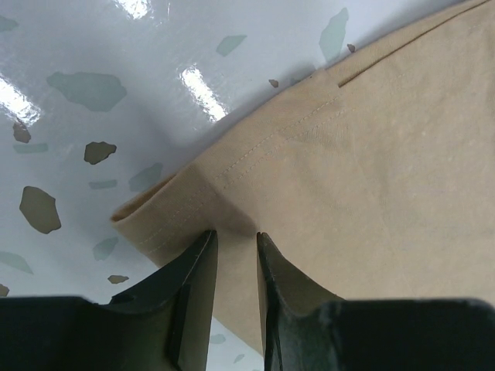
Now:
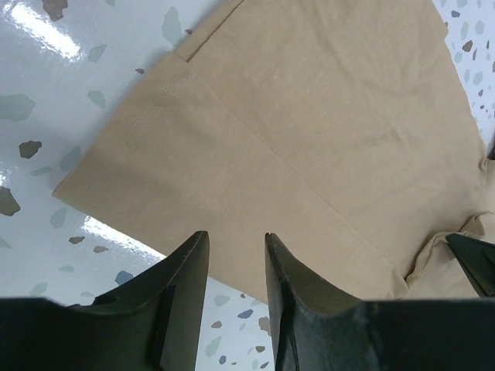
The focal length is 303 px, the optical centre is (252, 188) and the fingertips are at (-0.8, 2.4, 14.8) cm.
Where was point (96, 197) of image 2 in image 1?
[164, 239]
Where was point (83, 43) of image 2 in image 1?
[218, 27]
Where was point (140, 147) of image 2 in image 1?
[240, 184]
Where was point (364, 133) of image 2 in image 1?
[485, 222]
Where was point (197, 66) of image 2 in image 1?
[347, 98]
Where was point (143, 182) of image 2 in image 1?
[227, 227]
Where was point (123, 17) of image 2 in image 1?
[280, 4]
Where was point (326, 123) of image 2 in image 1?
[450, 201]
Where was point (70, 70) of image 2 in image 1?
[188, 59]
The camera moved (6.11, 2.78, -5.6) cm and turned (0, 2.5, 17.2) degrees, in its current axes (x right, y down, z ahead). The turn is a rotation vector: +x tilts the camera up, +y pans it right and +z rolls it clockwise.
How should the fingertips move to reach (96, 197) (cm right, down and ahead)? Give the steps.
In image 1: (164, 239)
Lens distortion: small
Without the rotation = (164, 239) rotated by (0, -2.5, -17.2) degrees = (169, 266)
Disparity in x = 169 − 96 = 73 px
Pixels from centre = 169 − 252 = -83 px
Depth = (focal length × move right − pixels from centre × move ahead) ÷ disparity = (303 × 6.11 − (-83) × (-5.6)) ÷ 73 = (1851.33 − 464.8) ÷ 73 = 1386.53 ÷ 73 = 19.0 cm
Right of the camera ≈ -10.0 cm
Down from the camera ≈ 0.6 cm
Offset = (right, down, depth) − fingertips = (-10.0, 0.6, 19.0) − (-0.8, 2.4, 14.8) = (-9.2, -1.8, 4.2) cm
Would closing now pinch that exact spot? no
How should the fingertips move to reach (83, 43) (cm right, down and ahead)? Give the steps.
In image 1: (218, 27)
Lens distortion: small
Without the rotation = (218, 27) rotated by (0, -2.5, -17.2) degrees = (158, 45)
Disparity in x = 158 − 83 = 75 px
Pixels from centre = 158 − 252 = -94 px
Depth = (focal length × move right − pixels from centre × move ahead) ÷ disparity = (303 × 6.11 − (-94) × (-5.6)) ÷ 75 = (1851.33 − 526.4) ÷ 75 = 1324.93 ÷ 75 = 17.7 cm
Right of the camera ≈ -10.1 cm
Down from the camera ≈ -8.5 cm
Offset = (right, down, depth) − fingertips = (-10.1, -8.5, 17.7) − (-0.8, 2.4, 14.8) = (-9.3, -10.9, 2.9) cm
Would closing now pinch that exact spot? no
